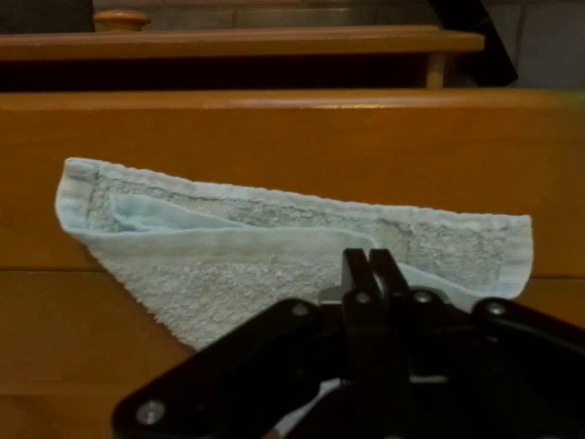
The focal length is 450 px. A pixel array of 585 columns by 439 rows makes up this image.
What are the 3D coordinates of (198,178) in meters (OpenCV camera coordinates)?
(-0.045, -0.019, 0.214)

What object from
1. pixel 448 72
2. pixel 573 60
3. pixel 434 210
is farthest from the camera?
pixel 573 60

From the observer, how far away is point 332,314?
0.13 meters

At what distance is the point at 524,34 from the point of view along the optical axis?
3.073ft

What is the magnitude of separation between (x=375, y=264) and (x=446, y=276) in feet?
0.19

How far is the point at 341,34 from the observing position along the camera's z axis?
30.0 centimetres

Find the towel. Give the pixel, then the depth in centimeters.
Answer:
(237, 280), 20.0 centimeters

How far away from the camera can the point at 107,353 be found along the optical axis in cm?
24.6

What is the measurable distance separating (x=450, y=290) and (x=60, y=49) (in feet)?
0.96

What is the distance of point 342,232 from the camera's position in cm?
19.3

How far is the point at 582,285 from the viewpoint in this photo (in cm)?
21.4

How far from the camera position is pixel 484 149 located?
20.0 centimetres

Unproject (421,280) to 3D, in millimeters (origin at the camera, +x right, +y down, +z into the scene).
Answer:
(55, 26, 189)

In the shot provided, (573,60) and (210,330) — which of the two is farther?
(573,60)

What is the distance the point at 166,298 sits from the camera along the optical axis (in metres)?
0.21

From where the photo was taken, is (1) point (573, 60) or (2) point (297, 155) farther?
(1) point (573, 60)

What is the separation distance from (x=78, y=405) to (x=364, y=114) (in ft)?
0.74

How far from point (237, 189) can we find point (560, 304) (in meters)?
0.17
